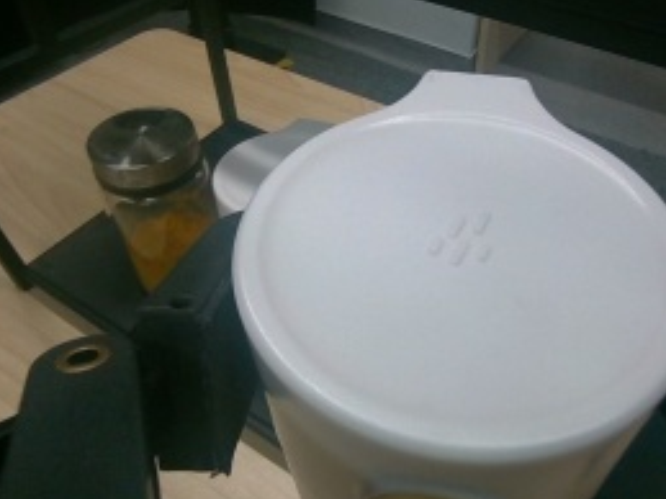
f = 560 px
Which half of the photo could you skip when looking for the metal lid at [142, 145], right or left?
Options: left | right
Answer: right
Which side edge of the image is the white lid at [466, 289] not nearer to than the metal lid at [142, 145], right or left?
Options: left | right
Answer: left
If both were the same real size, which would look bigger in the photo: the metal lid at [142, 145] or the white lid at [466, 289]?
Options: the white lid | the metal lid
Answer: the white lid
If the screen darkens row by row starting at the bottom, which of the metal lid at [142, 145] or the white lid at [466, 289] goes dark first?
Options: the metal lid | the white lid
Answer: the white lid
